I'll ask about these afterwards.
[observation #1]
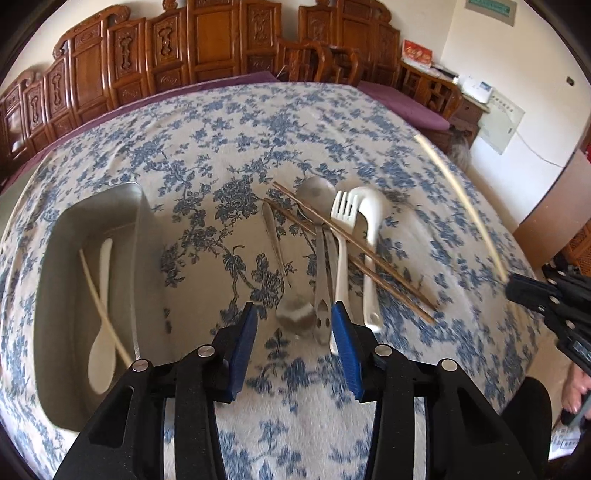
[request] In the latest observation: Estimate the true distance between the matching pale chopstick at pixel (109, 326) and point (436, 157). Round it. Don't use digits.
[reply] fifty-five centimetres
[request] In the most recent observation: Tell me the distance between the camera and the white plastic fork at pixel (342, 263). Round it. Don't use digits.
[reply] nineteen centimetres
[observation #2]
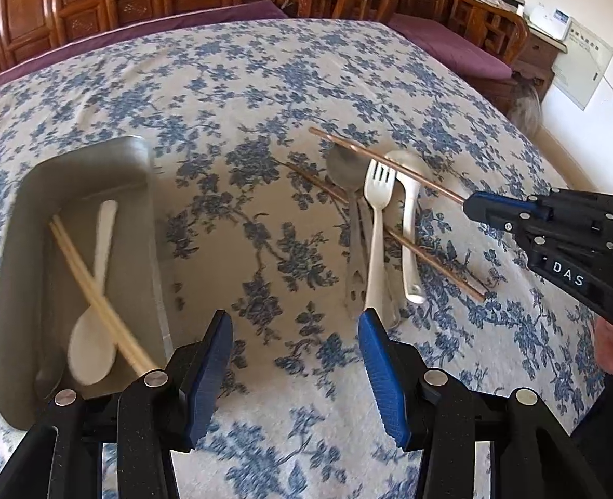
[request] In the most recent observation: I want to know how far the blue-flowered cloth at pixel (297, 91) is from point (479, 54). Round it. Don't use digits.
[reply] one hundred one centimetres
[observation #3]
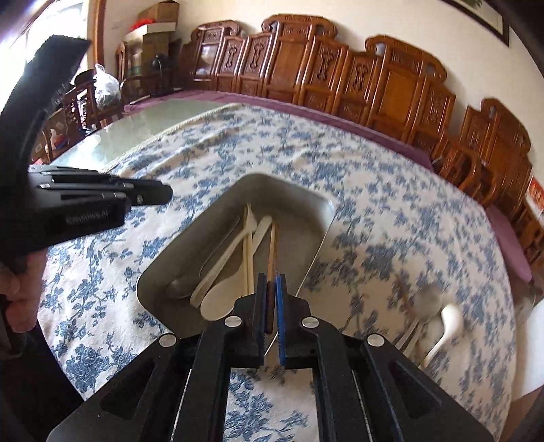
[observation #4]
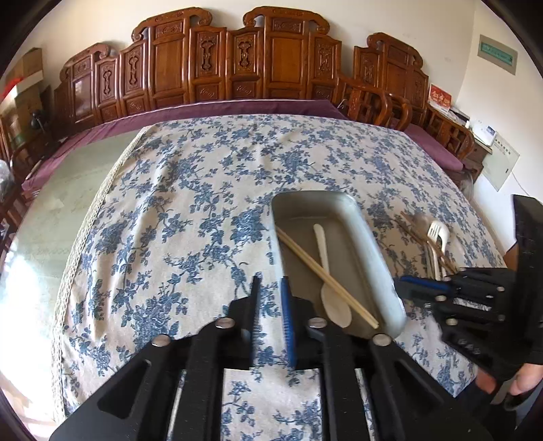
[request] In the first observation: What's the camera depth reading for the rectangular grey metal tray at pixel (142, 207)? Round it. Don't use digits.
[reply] fifteen centimetres
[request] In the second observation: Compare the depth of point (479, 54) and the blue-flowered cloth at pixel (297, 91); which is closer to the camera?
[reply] the blue-flowered cloth at pixel (297, 91)
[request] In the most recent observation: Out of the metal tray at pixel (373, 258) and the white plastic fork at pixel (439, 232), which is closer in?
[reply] the metal tray
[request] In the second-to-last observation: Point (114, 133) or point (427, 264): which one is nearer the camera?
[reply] point (427, 264)
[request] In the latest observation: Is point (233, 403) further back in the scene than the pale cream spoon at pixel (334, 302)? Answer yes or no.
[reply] no
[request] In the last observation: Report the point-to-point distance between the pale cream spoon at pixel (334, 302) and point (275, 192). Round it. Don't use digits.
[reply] twenty-one centimetres
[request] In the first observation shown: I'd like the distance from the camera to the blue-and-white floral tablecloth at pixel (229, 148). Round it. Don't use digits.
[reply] twenty-nine centimetres
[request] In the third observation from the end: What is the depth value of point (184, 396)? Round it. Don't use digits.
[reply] seven centimetres
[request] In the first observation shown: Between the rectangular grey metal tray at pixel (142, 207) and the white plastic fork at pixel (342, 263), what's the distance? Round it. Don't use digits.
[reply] eighteen centimetres
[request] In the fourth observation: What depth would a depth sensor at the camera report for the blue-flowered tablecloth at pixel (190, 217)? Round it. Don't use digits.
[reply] thirty-one centimetres
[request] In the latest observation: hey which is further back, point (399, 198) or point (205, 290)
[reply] point (399, 198)
